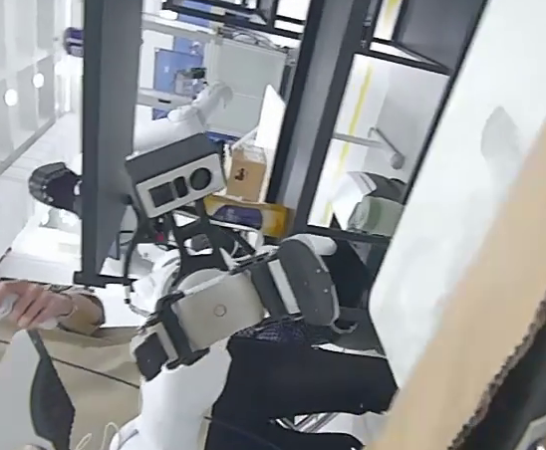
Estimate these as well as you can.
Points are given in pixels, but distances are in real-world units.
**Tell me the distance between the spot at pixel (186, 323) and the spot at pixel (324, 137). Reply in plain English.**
A straight line from the spot at pixel (186, 323) to the spot at pixel (324, 137) would be 44.2 centimeters long.

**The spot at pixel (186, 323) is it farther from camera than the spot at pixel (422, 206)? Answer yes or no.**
No

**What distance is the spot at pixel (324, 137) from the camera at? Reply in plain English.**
Looking through the camera, the spot at pixel (324, 137) is about 70.2 centimeters away.

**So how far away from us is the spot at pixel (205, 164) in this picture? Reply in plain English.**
Seen from the camera, the spot at pixel (205, 164) lies at a depth of 34.1 centimeters.

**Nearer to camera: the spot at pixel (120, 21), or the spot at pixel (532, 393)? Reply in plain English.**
In the depth comparison of the spot at pixel (120, 21) and the spot at pixel (532, 393), the closer one is the spot at pixel (532, 393).

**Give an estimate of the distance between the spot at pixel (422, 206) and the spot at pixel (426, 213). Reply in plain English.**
The straight-line distance between the spot at pixel (422, 206) and the spot at pixel (426, 213) is 1.6 centimeters.

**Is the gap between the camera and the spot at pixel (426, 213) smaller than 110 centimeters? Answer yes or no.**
Yes

